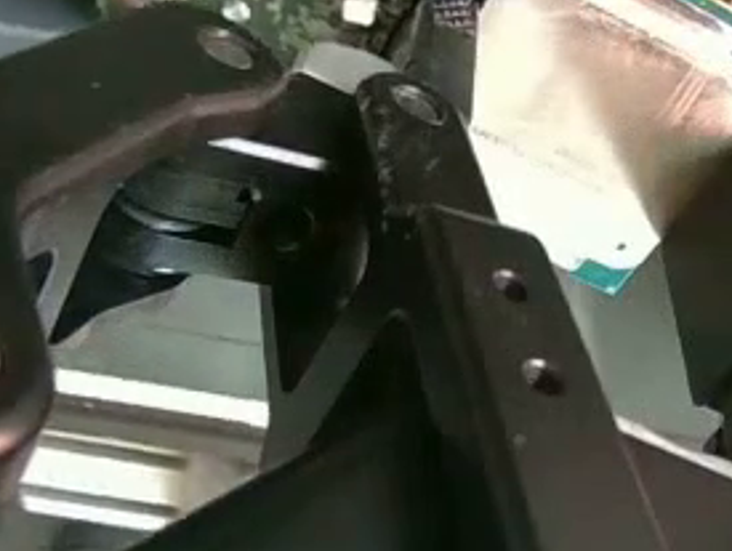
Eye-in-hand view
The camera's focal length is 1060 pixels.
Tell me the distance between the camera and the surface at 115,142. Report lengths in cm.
8.8
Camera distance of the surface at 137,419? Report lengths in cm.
24.0
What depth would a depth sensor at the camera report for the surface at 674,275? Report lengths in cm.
14.7
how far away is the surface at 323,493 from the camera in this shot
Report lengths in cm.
7.2
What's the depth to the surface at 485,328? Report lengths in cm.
8.0
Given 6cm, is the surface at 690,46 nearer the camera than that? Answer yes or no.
no
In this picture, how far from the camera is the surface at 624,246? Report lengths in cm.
15.7
